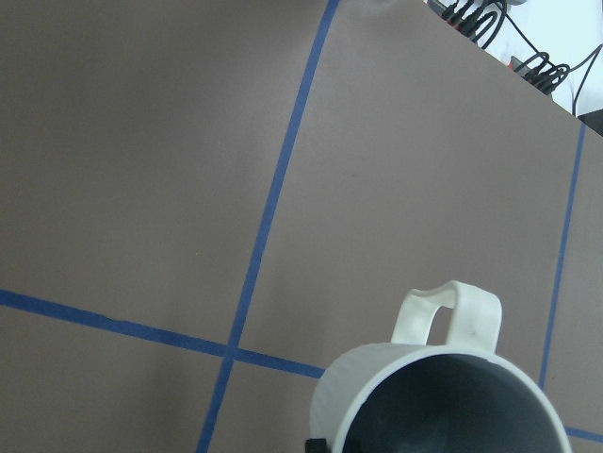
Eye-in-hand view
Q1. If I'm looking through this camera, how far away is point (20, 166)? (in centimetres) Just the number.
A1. 30.3

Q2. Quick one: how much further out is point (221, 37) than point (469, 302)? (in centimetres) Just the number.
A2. 18.7

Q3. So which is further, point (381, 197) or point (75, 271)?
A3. point (381, 197)

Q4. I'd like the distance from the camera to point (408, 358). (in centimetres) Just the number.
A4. 16.3

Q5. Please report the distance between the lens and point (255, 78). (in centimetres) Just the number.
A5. 38.6

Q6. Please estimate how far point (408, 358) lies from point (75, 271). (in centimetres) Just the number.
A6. 25.2

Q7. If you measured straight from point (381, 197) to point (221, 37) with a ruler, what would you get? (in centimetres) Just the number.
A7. 20.8

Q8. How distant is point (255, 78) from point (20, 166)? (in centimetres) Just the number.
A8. 19.7

